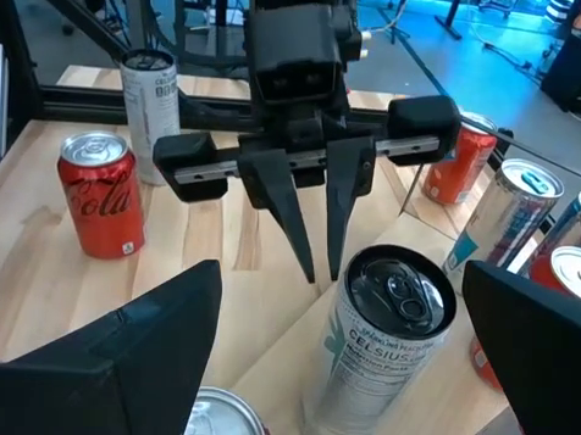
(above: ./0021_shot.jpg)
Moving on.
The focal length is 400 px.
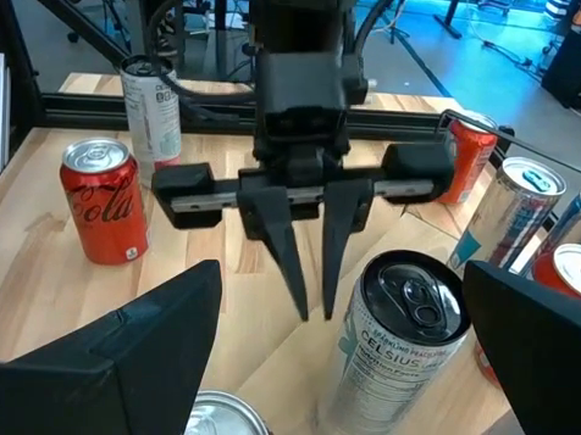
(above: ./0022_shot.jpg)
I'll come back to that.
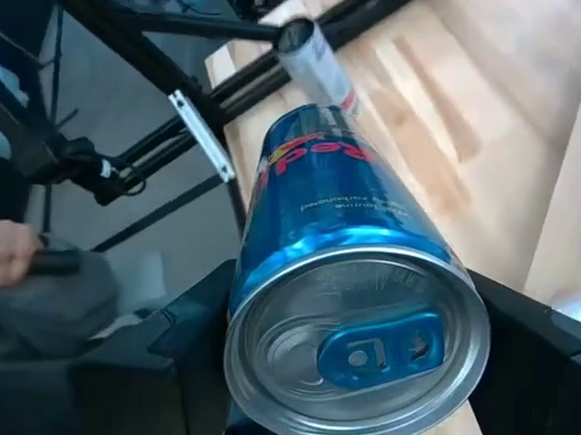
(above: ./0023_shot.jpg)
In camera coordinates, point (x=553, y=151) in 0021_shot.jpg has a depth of 95 in.
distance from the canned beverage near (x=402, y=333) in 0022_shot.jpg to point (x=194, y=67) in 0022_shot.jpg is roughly 104 in
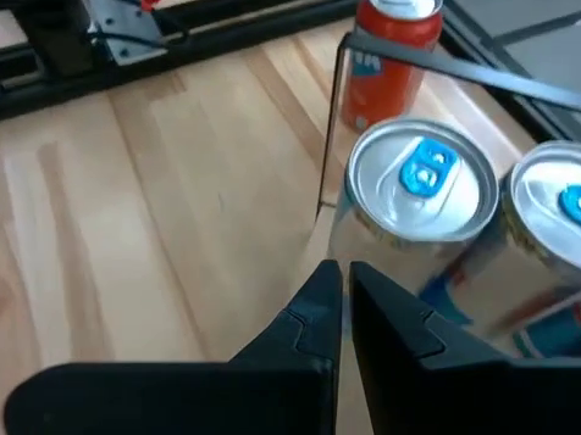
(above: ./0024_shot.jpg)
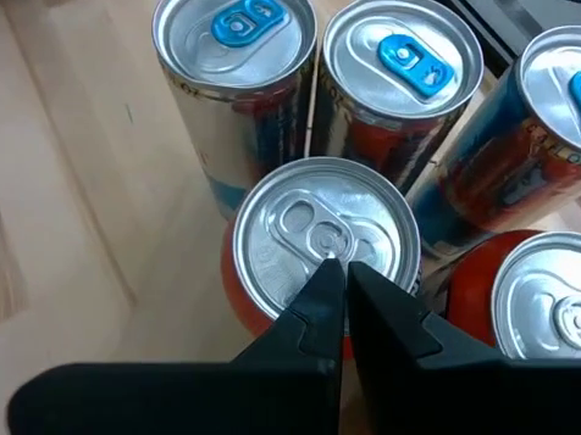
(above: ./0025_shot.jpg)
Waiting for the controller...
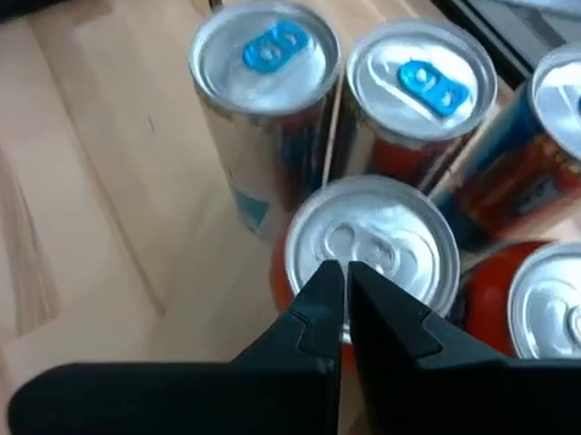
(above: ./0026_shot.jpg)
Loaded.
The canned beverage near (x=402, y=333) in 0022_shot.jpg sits 7 in from the camera.
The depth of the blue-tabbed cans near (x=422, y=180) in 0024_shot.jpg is 5 in.
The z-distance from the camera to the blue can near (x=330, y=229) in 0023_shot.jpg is 3 in.
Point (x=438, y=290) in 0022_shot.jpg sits 7 in from the camera.
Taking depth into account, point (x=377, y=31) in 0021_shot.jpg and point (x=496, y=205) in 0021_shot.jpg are 147 in apart.
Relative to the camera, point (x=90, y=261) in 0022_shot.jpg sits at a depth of 17 in.
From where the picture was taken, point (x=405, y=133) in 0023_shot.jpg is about 20 in away.
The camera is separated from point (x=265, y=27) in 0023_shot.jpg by 22 in.
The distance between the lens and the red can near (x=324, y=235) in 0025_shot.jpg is 5 in.
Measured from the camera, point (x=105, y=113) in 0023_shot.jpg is 100 in away.
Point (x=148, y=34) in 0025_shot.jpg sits 14 in from the camera.
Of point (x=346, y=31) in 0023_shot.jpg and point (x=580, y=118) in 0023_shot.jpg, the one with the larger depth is point (x=346, y=31) in 0023_shot.jpg.
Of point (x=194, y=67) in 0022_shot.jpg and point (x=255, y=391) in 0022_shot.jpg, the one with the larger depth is point (x=194, y=67) in 0022_shot.jpg.
